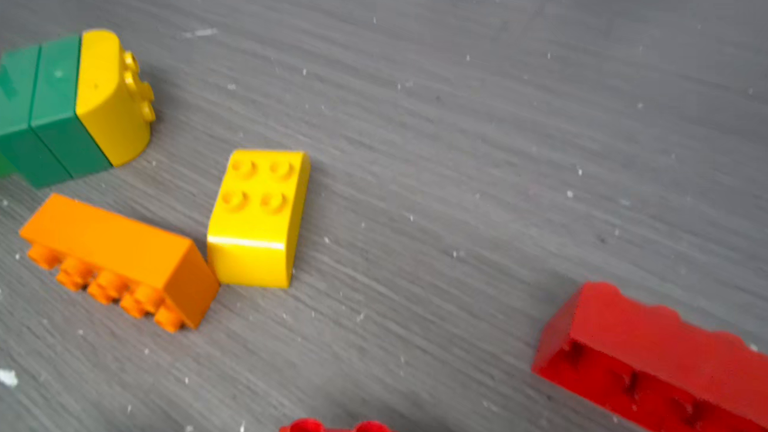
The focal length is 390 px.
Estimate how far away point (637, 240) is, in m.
0.158
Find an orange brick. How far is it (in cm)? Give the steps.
Pixel: (137, 265)
Opposite edges: (26, 222), (212, 298)
Size in the image = √((212 − 26)² + (298 − 222)²) = 201 px
Actual size ≈ 7.0 cm
Depth = focal length × actual size / size in the image = 390 × 7.0 / 201 = 13.6 cm
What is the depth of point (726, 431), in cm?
10.7
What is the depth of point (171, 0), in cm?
28.4
